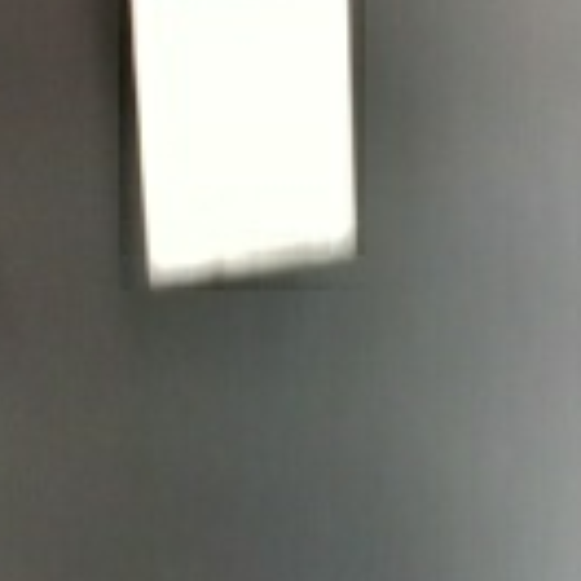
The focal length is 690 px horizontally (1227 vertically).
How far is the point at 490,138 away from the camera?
13.1cm

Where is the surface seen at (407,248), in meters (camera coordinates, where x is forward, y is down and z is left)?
(0.133, -0.005, -0.023)

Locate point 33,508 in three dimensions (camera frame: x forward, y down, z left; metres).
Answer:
(0.141, 0.024, 0.050)

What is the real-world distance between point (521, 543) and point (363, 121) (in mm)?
58

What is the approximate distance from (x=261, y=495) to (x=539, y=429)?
0.183ft

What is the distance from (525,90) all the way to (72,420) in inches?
3.72

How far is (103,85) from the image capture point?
133 mm

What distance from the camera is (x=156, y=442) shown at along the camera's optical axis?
138 mm

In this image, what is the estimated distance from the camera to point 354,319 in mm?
135

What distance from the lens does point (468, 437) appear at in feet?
0.446

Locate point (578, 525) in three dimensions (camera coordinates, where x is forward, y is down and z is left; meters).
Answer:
(0.136, 0.027, -0.058)

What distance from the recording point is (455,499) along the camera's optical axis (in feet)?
0.450

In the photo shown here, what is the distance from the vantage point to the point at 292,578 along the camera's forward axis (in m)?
0.140

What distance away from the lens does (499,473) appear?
136 millimetres

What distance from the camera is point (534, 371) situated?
0.441ft

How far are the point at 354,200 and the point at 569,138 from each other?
4.2 cm

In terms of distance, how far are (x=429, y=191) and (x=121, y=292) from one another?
6.0cm

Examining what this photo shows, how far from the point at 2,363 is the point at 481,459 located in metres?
0.094
